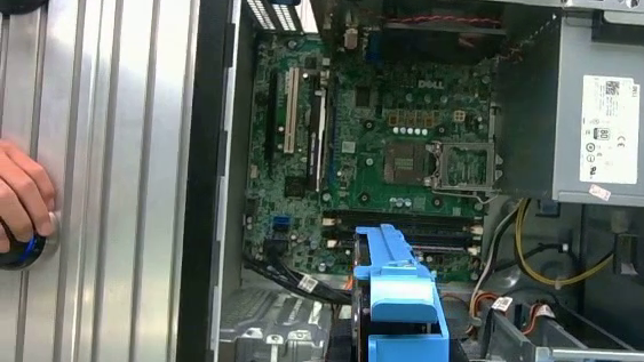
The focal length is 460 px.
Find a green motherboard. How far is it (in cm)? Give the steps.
Pixel: (362, 141)
Opposite edges: (250, 150), (494, 167)
Apparent size = sqrt((494 - 250)^2 + (167 - 150)^2) = 245 px
Physical size ≈ 24.6 cm
Depth = focal length * physical size / apparent size = 460 * 24.6 / 245 = 46.2 cm
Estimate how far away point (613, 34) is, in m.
0.33
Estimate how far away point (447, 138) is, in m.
0.47
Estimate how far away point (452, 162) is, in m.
0.47
